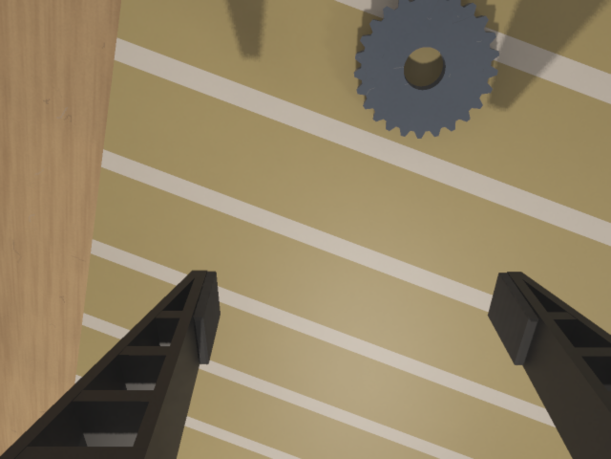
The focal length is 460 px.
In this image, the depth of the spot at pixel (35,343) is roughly 0.222 m.
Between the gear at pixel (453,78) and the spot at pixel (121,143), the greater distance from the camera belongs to the spot at pixel (121,143).
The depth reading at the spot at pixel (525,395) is 0.188 m.
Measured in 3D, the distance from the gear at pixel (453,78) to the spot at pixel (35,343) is 0.218 m.
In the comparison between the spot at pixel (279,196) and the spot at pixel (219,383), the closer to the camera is the spot at pixel (279,196).
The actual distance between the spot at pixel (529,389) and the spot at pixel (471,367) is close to 0.025 m.
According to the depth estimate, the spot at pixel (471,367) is 0.186 m from the camera.
